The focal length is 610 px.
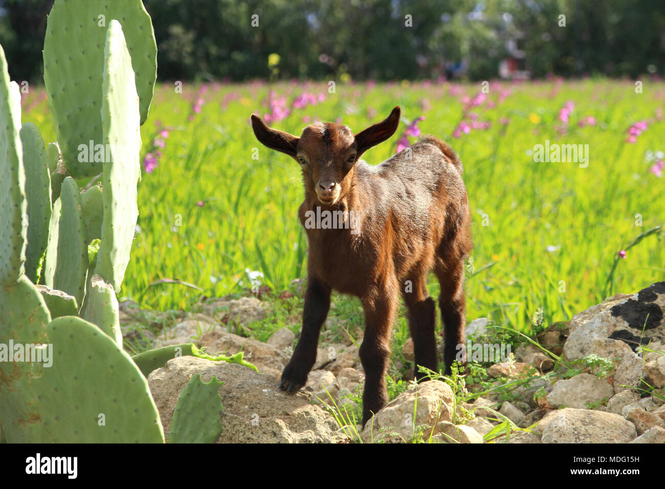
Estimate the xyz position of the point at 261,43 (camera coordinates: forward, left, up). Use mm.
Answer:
(37312, 4306, 12202)

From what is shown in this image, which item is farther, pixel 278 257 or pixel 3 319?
pixel 278 257

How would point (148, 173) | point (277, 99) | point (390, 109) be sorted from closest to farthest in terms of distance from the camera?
point (148, 173), point (277, 99), point (390, 109)

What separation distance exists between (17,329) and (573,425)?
240 centimetres

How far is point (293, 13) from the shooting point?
3675 centimetres

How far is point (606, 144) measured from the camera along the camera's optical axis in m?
10.6

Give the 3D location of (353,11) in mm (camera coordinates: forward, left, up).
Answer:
(42438, -1432, 16106)

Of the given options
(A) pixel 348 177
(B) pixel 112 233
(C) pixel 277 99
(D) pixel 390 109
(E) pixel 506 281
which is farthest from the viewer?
(D) pixel 390 109

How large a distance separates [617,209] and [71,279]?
609 centimetres

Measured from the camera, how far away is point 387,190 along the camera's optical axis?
3.48 m

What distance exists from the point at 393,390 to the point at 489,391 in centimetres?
51

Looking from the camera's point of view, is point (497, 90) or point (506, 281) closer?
point (506, 281)

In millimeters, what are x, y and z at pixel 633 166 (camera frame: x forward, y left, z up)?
(9242, -4532, 1174)

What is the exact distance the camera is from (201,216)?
20.3 feet

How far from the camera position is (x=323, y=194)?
105 inches

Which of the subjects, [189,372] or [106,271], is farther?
[189,372]

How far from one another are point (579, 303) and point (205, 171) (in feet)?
15.7

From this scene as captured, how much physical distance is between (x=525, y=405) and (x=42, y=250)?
2.58 metres

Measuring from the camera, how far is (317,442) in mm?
2881

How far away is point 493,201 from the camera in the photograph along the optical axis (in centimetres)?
715

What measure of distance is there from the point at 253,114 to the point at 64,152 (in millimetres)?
1090

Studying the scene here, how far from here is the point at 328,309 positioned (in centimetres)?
340
